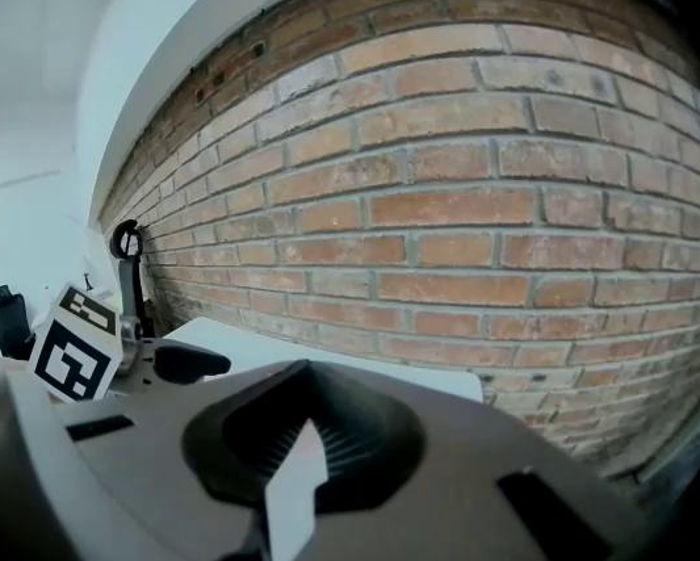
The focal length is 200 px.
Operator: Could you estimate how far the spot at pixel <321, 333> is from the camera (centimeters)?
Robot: 39.8 cm.
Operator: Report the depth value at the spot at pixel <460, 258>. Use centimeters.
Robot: 26.1 cm.
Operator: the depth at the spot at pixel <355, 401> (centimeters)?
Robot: 8.1 cm.
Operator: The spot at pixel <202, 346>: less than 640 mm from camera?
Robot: Yep.
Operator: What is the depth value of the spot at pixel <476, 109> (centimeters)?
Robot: 18.0 cm.
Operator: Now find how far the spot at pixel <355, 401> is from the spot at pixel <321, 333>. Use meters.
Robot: 0.327 m.
